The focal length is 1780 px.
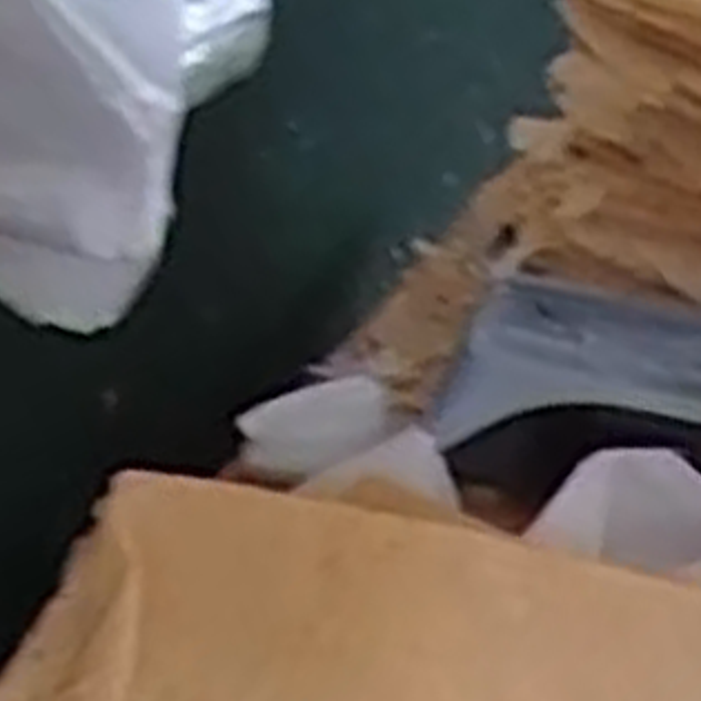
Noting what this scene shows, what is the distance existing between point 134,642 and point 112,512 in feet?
0.206

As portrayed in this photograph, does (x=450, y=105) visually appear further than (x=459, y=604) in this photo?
Yes

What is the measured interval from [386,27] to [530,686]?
0.647m

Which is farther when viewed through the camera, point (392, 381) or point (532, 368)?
point (392, 381)

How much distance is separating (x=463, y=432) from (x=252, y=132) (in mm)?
264

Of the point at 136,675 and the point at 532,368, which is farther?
the point at 532,368

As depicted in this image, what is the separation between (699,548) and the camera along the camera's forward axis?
751 mm

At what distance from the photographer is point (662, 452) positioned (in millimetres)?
788

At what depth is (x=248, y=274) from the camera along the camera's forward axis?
1.085 meters

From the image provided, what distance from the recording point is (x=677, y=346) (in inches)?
30.71

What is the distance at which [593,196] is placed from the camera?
76.5 centimetres

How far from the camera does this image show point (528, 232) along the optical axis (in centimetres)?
81.3

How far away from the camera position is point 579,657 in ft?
2.115

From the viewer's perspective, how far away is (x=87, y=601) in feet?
2.163

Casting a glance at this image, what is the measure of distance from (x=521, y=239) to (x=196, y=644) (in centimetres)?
26.6

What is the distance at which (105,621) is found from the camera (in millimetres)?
650

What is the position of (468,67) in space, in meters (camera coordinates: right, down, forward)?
(0.091, -0.219, 1.369)

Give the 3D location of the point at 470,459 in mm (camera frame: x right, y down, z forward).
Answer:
(58, 52, 854)

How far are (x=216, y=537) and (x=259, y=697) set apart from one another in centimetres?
8.0

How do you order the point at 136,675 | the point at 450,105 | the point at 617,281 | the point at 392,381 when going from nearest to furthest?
the point at 136,675, the point at 617,281, the point at 392,381, the point at 450,105

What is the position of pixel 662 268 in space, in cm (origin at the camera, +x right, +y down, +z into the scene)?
(13.8, -3.6, 77.7)

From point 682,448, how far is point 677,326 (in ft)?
0.196

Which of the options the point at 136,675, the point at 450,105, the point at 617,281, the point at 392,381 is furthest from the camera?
the point at 450,105
